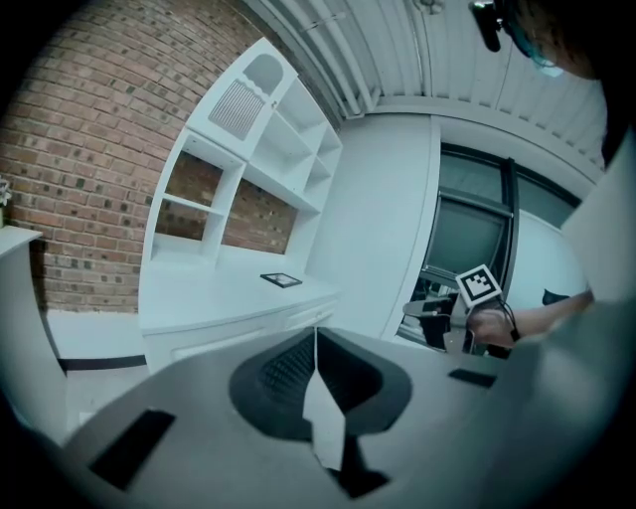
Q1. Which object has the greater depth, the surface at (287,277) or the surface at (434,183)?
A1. Looks like the surface at (434,183).

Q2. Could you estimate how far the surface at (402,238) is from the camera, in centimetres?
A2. 113.6 centimetres or so.

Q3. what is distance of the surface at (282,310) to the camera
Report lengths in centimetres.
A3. It's roughly 50.5 centimetres from the lens.

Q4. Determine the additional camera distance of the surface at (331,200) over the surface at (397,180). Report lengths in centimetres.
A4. by 26.3 centimetres

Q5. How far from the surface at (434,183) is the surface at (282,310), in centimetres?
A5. Straight line: 152.0 centimetres.

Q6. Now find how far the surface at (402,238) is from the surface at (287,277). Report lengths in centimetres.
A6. That's roughly 96.5 centimetres.

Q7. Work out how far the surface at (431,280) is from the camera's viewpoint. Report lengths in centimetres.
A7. About 121.2 centimetres from the camera.

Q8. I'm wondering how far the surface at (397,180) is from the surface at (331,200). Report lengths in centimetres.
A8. They're about 66.3 centimetres apart.

